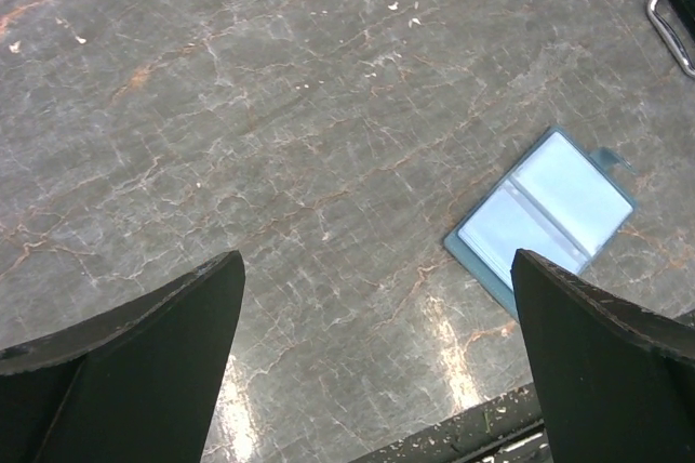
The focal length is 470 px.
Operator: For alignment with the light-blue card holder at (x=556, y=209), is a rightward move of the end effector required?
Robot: yes
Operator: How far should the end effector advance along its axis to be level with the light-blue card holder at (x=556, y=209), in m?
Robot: about 0.169 m
